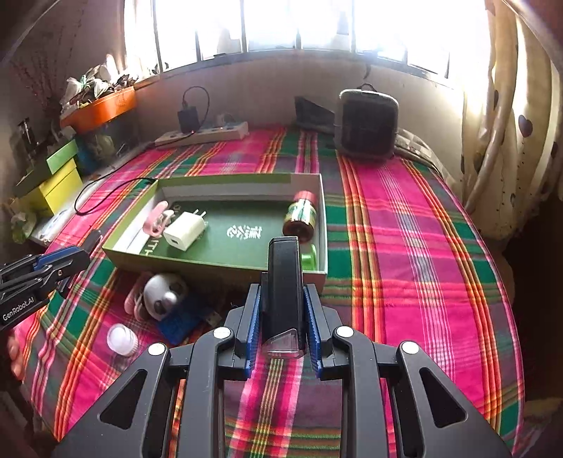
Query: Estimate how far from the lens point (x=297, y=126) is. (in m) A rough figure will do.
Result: 0.51 metres
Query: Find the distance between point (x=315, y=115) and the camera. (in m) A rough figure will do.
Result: 0.47 metres
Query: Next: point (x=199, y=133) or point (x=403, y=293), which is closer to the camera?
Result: point (x=403, y=293)
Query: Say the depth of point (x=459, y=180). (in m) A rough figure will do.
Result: 0.38 metres
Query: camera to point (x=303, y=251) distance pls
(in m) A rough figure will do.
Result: 0.22 metres
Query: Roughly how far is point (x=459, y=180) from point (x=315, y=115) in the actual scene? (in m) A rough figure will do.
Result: 0.40 metres
